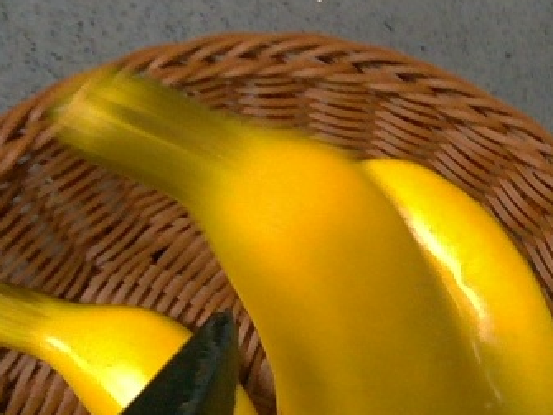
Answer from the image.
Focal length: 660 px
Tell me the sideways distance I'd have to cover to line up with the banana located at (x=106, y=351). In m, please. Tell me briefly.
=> My estimate is 0.07 m left.
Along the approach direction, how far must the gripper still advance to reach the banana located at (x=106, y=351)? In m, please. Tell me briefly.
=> The banana located at (x=106, y=351): 0.06 m.
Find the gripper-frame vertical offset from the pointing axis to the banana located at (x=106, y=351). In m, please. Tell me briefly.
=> Nudge it 0.07 m down.
